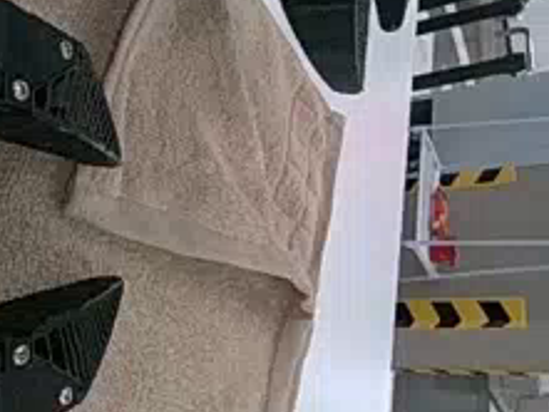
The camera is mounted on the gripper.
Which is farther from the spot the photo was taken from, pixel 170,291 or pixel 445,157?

pixel 445,157

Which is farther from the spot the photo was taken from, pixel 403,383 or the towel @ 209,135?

pixel 403,383

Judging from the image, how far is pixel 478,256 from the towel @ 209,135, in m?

2.09

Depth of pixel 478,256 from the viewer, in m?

2.15

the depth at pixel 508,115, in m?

2.43

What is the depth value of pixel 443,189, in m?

2.42

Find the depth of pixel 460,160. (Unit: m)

2.41

